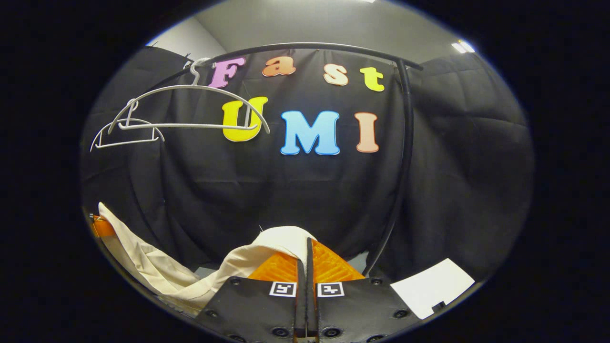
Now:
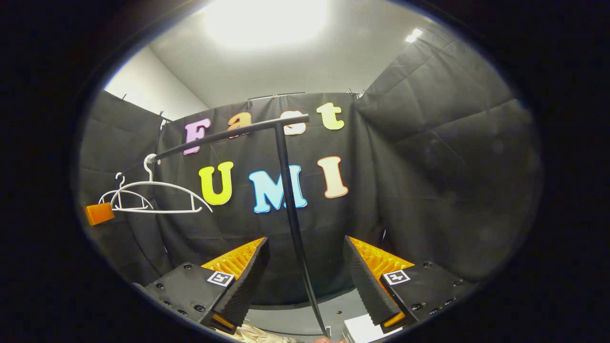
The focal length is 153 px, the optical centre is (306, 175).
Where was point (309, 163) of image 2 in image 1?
[346, 114]
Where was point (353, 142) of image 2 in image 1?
[389, 107]
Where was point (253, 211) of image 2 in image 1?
[279, 152]
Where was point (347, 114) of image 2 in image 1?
[387, 81]
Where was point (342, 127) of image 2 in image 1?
[382, 91]
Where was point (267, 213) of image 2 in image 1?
[295, 156]
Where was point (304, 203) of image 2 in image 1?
[336, 151]
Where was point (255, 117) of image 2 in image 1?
[296, 62]
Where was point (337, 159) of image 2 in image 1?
[374, 117]
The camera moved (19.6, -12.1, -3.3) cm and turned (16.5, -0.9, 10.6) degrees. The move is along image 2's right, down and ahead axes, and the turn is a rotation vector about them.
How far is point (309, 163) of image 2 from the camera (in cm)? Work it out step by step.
Same point in image 1: (346, 114)
Lens distortion: too large to triangulate
Estimated depth ≈ 102.6 cm
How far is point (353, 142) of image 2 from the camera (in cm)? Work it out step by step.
Same point in image 1: (389, 107)
Lens distortion: too large to triangulate
Estimated depth ≈ 106.2 cm
